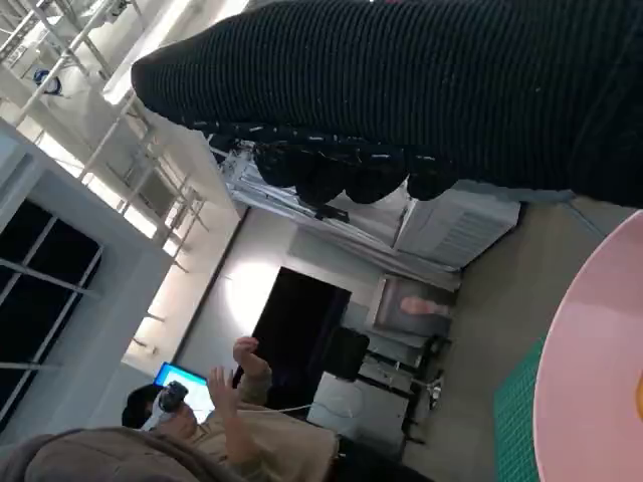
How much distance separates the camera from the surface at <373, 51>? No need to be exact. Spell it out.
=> Seventy-five millimetres
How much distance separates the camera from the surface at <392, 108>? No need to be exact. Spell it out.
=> Seventy-five millimetres
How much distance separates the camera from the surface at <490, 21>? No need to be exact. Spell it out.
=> Sixty-eight millimetres
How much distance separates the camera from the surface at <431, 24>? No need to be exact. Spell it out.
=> Seventy-two millimetres
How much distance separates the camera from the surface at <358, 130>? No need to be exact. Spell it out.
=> Seventy-nine millimetres
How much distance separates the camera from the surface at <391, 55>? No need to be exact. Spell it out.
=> Seventy-four millimetres
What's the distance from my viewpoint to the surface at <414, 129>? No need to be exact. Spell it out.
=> Seventy-five millimetres
